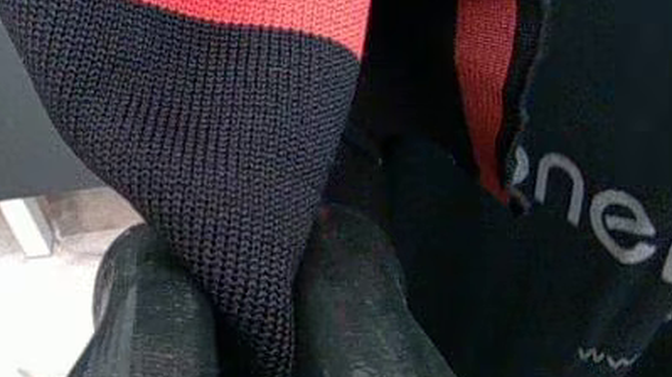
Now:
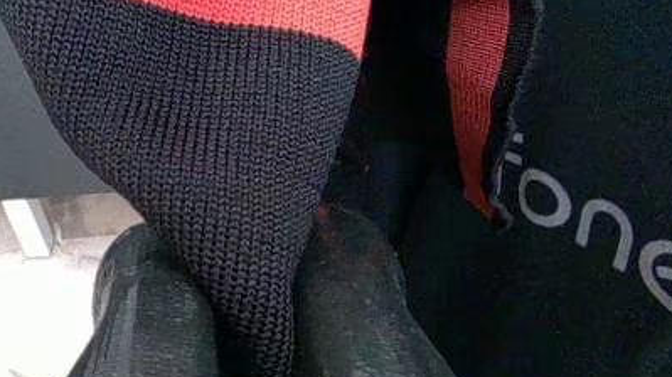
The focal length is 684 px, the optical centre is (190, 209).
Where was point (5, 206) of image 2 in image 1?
[3, 207]
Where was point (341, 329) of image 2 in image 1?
on the gripper
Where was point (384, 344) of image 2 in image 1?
on the gripper
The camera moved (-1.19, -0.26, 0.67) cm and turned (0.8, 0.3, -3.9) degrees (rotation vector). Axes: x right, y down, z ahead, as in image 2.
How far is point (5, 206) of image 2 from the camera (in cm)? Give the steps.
In image 1: (3, 207)
Lens distortion: small
Corrected for the turn = (3, 207) rotated by (-0.8, -0.3, 3.9) degrees = (-1, 204)
Parallax in x = -1 - 5 = -6 px, too small to triangulate
Estimated depth ≈ 93.2 cm
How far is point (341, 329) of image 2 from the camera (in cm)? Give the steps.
In image 1: it moves with the camera, so can't triangulate
Estimated depth ≈ 6.4 cm
